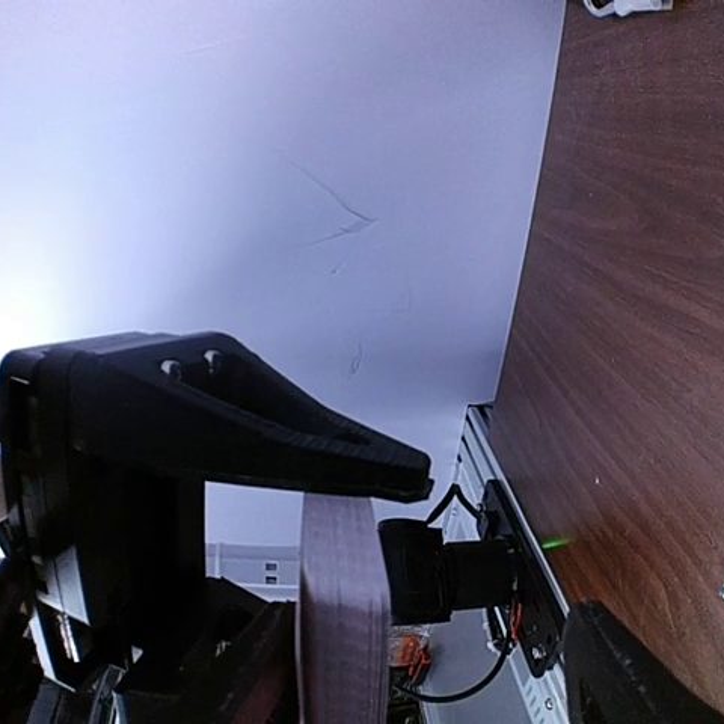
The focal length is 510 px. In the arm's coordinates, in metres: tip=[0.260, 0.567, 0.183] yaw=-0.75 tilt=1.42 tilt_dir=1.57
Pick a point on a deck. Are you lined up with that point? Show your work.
Deck: pixel (343, 604)
Spot straight below the gripper: (436, 632)
Error right in the image ≈ 0.023 m, after correcting for the viewing angle (in raw pixels, the point is left of the landing spot)
Error up in the image ≈ 0.008 m
Image right, in the arm's axes = (cos(yaw), sin(yaw)) = (cos(-0.75), sin(-0.75)) = (0.732, -0.682)
Image up, in the arm's axes = (-sin(yaw), cos(yaw)) = (0.682, 0.732)
Move = error right · image right + error up · image up = 0.023 · (0.732, -0.682) + 0.008 · (0.682, 0.732) = (0.022, -0.010) m
New position = tip + move = (0.260, 0.567) + (0.022, -0.010) = (0.282, 0.557) m
Length of the move = √(0.022² + (-0.010)²) = 0.024 m
Lined up (within 0.02 m)? 0.024 ≥ 0.02, so no
